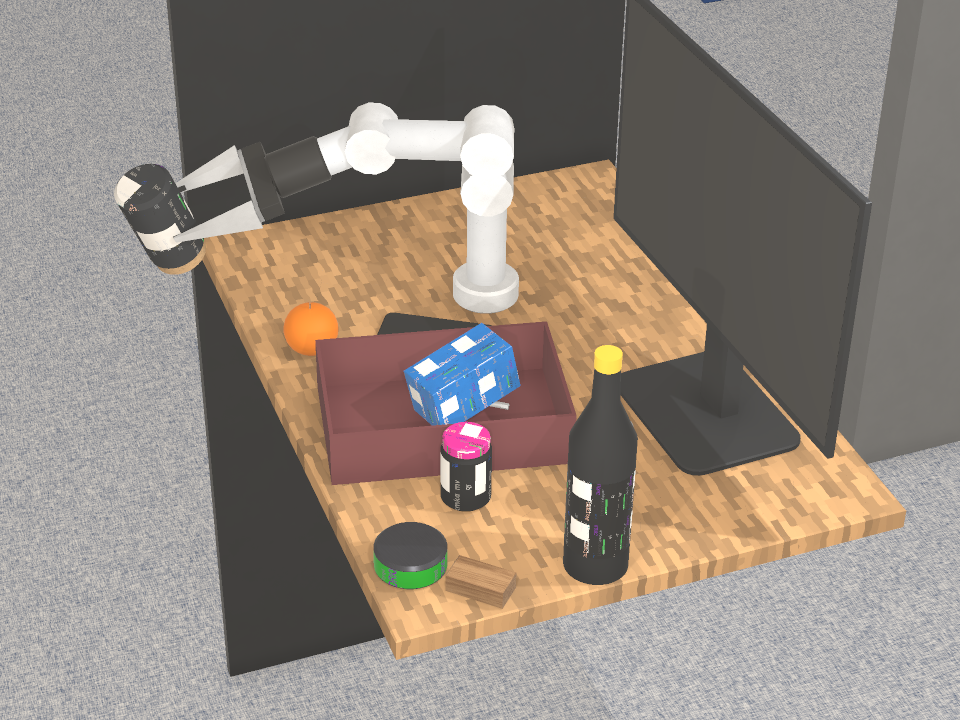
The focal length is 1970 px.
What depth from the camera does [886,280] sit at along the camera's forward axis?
3567mm

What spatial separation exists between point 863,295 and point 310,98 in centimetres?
130.1

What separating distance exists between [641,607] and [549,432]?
3.886ft

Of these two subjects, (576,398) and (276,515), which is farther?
(276,515)

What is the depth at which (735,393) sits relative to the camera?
2.473m

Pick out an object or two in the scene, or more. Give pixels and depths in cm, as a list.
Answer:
- jar [466, 466]: 230.4 cm
- monitor [734, 255]: 232.8 cm

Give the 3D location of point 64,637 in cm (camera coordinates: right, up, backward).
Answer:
(-72.4, -48.4, -342.8)

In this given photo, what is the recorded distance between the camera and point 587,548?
7.289 ft

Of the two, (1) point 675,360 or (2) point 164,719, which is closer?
(1) point 675,360

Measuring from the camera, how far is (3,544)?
362.1 centimetres

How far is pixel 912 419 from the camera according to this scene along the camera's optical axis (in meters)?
3.807

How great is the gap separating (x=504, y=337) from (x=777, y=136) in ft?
1.722

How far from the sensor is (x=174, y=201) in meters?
2.601

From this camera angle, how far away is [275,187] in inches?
103.58

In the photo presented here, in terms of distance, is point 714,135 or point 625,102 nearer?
point 714,135

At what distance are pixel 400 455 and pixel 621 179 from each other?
1.621 ft

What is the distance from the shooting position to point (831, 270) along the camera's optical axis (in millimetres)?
2123

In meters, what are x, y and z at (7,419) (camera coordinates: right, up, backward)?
(-0.942, -0.119, -3.921)
